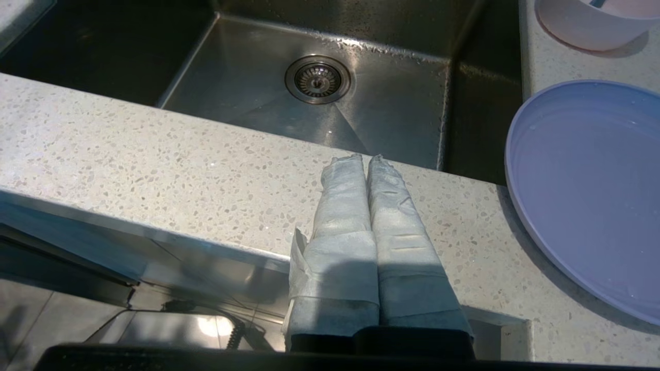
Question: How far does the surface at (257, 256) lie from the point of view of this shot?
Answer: 0.234 m

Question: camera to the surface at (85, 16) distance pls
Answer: 0.396 m

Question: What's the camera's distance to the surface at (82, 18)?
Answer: 0.394 m

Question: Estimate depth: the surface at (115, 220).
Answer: 0.239 m

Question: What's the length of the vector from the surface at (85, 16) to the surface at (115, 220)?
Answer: 0.312 m

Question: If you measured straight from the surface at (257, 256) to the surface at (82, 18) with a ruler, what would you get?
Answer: 0.387 m

